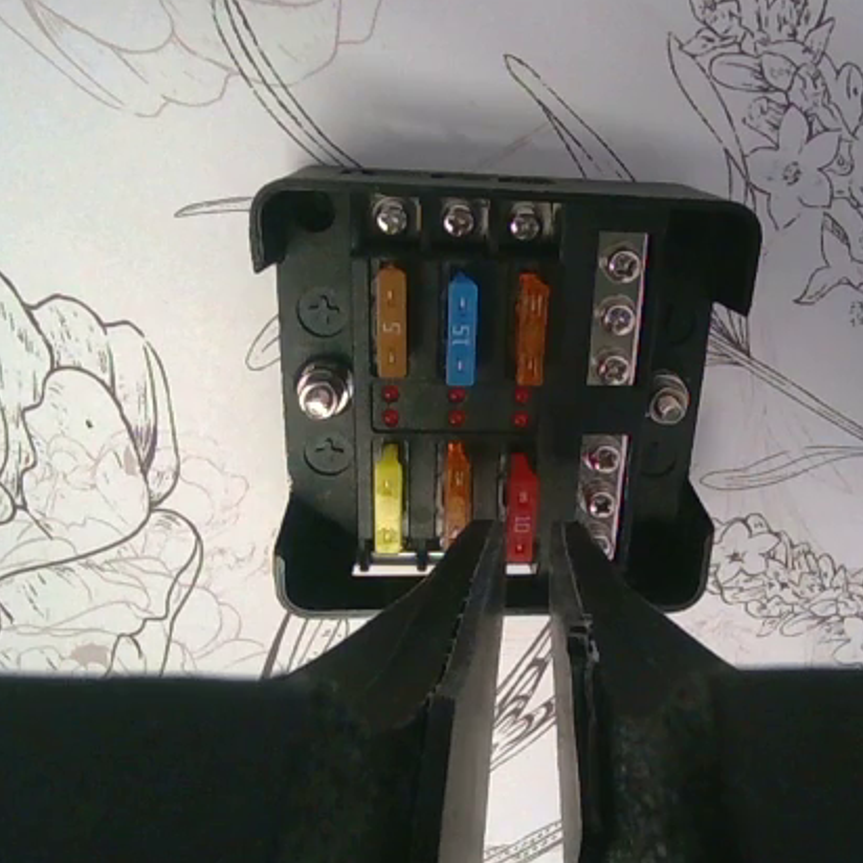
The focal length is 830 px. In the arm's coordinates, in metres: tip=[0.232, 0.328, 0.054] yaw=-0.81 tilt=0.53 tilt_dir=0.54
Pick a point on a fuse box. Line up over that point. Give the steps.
Fuse box: at (497, 336)
Where the gripper would land: (500, 503)
Gap right in the image: about 0.000 m
Gap up in the image: about 0.033 m
Image right, in the arm's axes = (cos(yaw), sin(yaw)) = (cos(-0.81), sin(-0.81)) = (0.689, -0.724)
Image up, in the arm's axes = (-sin(yaw), cos(yaw)) = (0.724, 0.689)
Move = gap right * image right + gap up * image up = 0.000 * (0.689, -0.724) + 0.033 * (0.724, 0.689) = (0.024, 0.023) m
New position = tip + move = (0.232, 0.328) + (0.024, 0.023) = (0.256, 0.351) m
Length of the move = sqrt(0.024^2 + 0.023^2) = 0.033 m
Lined up before the move (within 0.02 m)? 0.033 >= 0.02, so no
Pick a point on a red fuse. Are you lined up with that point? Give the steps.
Red fuse: at (520, 520)
Where the gripper would land: (500, 503)
Gap right in the image: about 0.004 m
Gap up in the image: about -0.005 m
Image right, in the arm's axes = (cos(yaw), sin(yaw)) = (cos(-0.81), sin(-0.81)) = (0.689, -0.724)
Image up, in the arm's axes = (-sin(yaw), cos(yaw)) = (0.724, 0.689)
Move = gap right * image right + gap up * image up = 0.004 * (0.689, -0.724) + (-0.005) * (0.724, 0.689) = (-0.001, -0.006) m
New position = tip + move = (0.232, 0.328) + (-0.001, -0.006) = (0.231, 0.322) m
Length of the move = sqrt((-0.001)^2 + (-0.006)^2) = 0.006 m
Lined up (within 0.02 m)? 0.006 < 0.02, so yes
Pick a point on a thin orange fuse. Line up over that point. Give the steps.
Thin orange fuse: at (535, 294)
Where the gripper would land: (500, 503)
Gap right in the image: about 0.006 m
Gap up in the image: about 0.041 m
Image right, in the arm's axes = (cos(yaw), sin(yaw)) = (cos(-0.81), sin(-0.81)) = (0.689, -0.724)
Image up, in the arm's axes = (-sin(yaw), cos(yaw)) = (0.724, 0.689)
Move = gap right * image right + gap up * image up = 0.006 * (0.689, -0.724) + 0.041 * (0.724, 0.689) = (0.034, 0.024) m
New position = tip + move = (0.232, 0.328) + (0.034, 0.024) = (0.266, 0.352) m
Length of the move = sqrt(0.034^2 + 0.024^2) = 0.042 m
Lined up before the move (within 0.02 m)? 0.042 >= 0.02, so no
